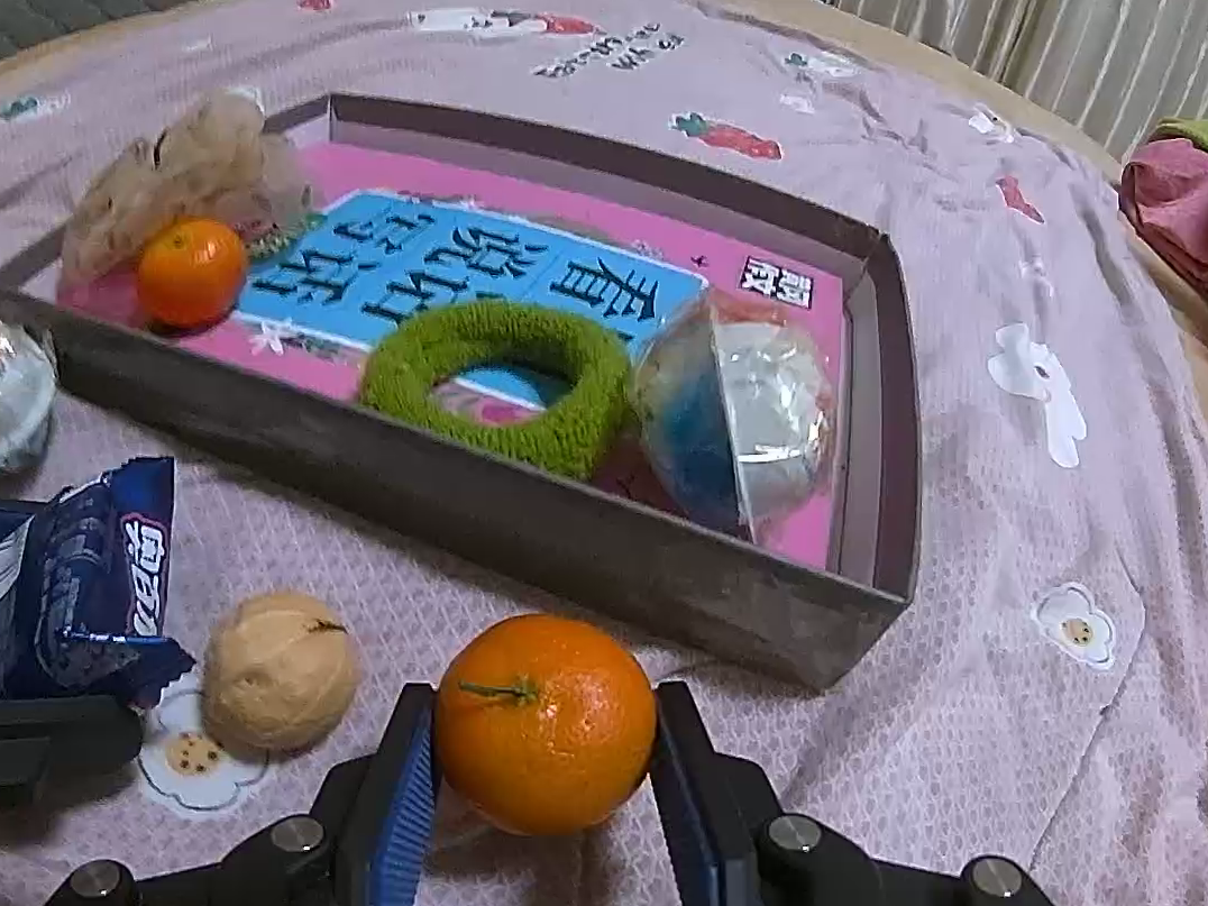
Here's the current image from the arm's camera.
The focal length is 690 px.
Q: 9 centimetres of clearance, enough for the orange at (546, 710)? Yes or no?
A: Yes
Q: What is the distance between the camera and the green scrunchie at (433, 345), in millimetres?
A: About 189 millimetres
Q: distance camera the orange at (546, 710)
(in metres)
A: About 0.100 metres
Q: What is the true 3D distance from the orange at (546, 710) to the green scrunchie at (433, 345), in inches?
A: About 4.8 inches
